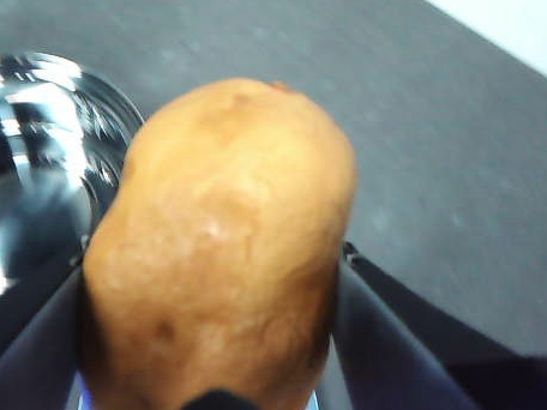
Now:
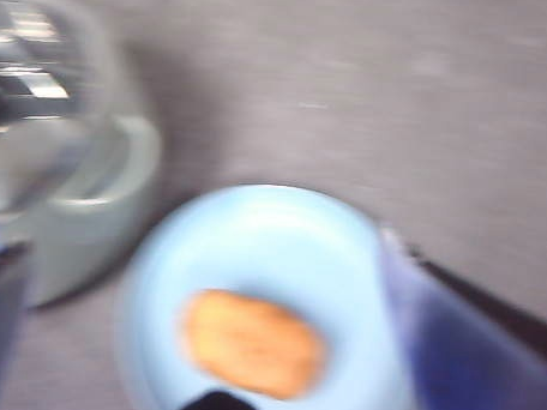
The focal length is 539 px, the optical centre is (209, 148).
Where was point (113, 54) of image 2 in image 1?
hidden
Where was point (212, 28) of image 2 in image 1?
hidden
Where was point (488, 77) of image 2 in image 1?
[422, 244]
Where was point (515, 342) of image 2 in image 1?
on the gripper
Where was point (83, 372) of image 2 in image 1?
on the gripper
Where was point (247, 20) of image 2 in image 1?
hidden
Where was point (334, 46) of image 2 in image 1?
hidden
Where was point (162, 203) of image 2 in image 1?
hidden
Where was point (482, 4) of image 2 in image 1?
[433, 176]
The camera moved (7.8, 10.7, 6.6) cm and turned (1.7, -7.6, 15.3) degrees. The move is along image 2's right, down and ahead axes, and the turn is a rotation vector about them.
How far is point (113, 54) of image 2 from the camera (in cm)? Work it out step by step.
Match in image 1: hidden, so can't triangulate
Estimated depth: about 36.4 cm
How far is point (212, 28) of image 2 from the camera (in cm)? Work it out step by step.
Match in image 1: hidden, so can't triangulate
Estimated depth: about 54.7 cm
